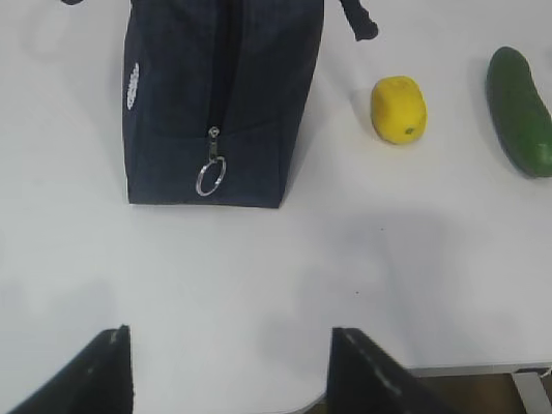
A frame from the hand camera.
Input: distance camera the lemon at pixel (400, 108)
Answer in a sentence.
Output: The distance between the camera and the lemon at pixel (400, 108) comes out to 18.3 in.
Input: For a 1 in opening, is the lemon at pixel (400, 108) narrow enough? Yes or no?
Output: no
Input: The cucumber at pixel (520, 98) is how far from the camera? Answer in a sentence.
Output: The estimated depth of the cucumber at pixel (520, 98) from the camera is 19.1 in.
